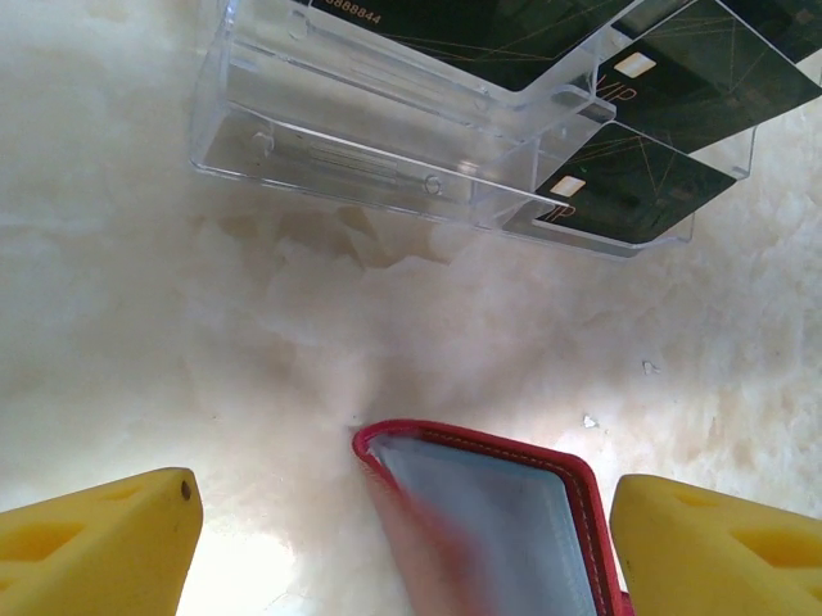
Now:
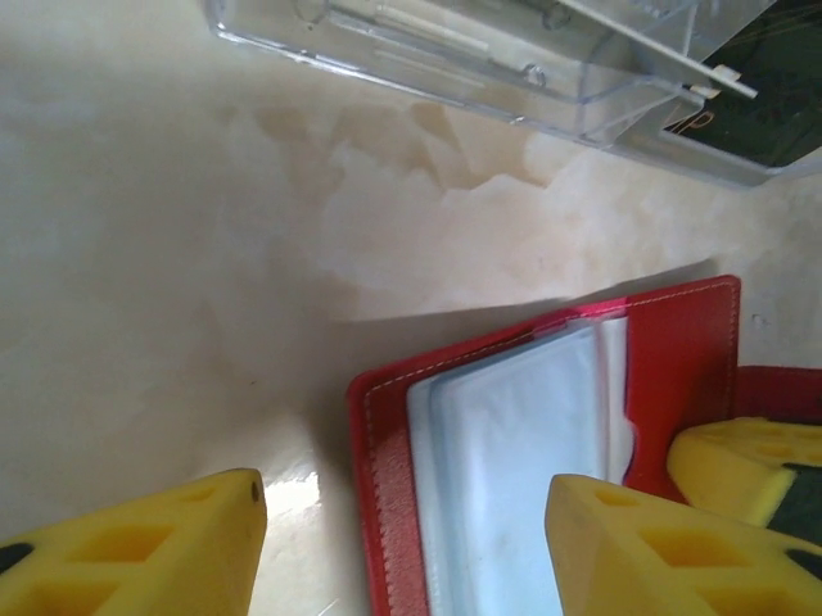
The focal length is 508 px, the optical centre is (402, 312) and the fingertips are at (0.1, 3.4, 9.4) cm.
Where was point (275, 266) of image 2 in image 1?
[233, 329]
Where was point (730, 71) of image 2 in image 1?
[575, 180]
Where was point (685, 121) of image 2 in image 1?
[554, 212]
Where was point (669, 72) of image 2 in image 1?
[526, 183]
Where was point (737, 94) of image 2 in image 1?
[590, 193]
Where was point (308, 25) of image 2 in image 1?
[258, 159]
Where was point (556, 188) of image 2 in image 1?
[457, 264]
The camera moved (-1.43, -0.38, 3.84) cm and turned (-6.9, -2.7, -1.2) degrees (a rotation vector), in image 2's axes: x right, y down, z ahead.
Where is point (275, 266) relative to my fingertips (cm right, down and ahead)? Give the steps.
Same point in image 1: (233, 329)
Lens distortion: small
With the camera's turn undone = (233, 329) rotated by (6.9, 2.7, 1.2) degrees = (259, 265)
Disparity in x = 259 − 275 = -16 px
Pixels from centre = 259 − 402 = -143 px
Depth = (focal length × move right − pixels from centre × move ahead) ÷ disparity = (508 × (-1.43) − (-143) × 3.84) ÷ (-16) = (-726.44 − (-549.12)) ÷ (-16) = -177.32 ÷ (-16) = 11.1 cm
Right of the camera = (x − centre x) × depth ÷ focal length = (275 − 402) × 11.1 ÷ 508 = -2.8 cm
Down from the camera = (y − centre y) × depth ÷ focal length = (266 − 312) × 11.1 ÷ 508 = -1.0 cm
Offset = (right, down, depth) − fingertips = (-2.8, -1.0, 11.1) − (0.1, 3.4, 9.4) = (-2.9, -4.4, 1.7) cm
Between the fingers? no
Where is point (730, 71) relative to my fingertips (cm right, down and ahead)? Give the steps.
Same point in image 1: (575, 180)
Lens distortion: small
With the camera's turn undone = (575, 180) rotated by (6.9, 2.7, 1.2) degrees = (613, 113)
Disparity in x = 613 − 730 = -117 px
Pixels from centre = 613 − 402 = 211 px
Depth = (focal length × move right − pixels from centre × move ahead) ÷ disparity = (508 × (-1.43) − 211 × 3.84) ÷ (-117) = (-726.44 − 810.24) ÷ (-117) = -1536.68 ÷ (-117) = 13.1 cm
Right of the camera ≈ 8.6 cm
Down from the camera ≈ -6.4 cm
Offset = (right, down, depth) − fingertips = (8.6, -6.4, 13.1) − (0.1, 3.4, 9.4) = (8.5, -9.8, 3.7) cm
Between the fingers? no
